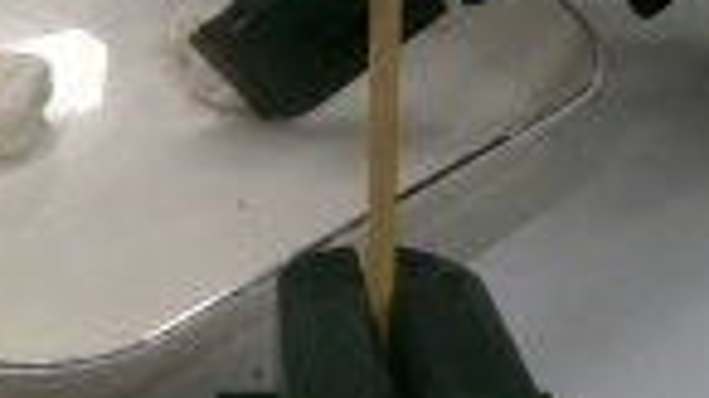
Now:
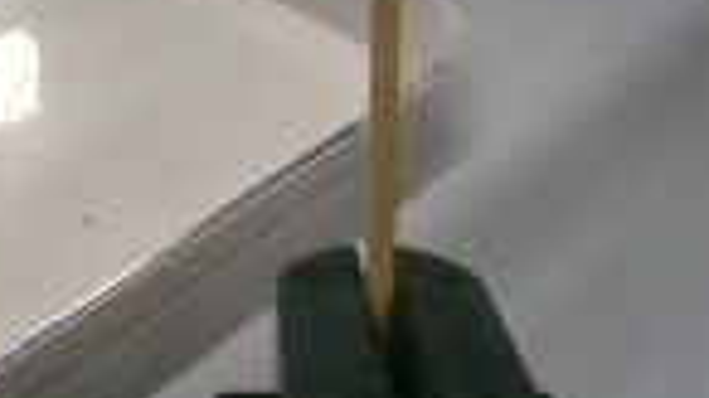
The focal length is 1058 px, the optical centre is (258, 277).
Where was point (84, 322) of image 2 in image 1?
[256, 295]
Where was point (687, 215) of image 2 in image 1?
out of view
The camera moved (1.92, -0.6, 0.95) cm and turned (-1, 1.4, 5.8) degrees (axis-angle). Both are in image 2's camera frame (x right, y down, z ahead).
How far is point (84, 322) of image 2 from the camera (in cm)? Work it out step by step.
Same point in image 1: (256, 295)
Lens distortion: small
With the camera's turn undone = (256, 295) rotated by (1, -1.4, -5.8) degrees = (231, 278)
Shift in x = 231 − 84 = 147 px
Pixels from centre = 231 − 258 = -27 px
Depth = (focal length × move right − pixels from centre × move ahead) ÷ shift = (1058 × 1.92 − (-27) × 0.95) ÷ 147 = (2031.36 − (-25.65)) ÷ 147 = 2057.01 ÷ 147 = 14.0 cm
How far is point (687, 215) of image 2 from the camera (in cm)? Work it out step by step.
Same point in image 1: out of view, so can't triangulate
Estimated depth ≈ 18.5 cm
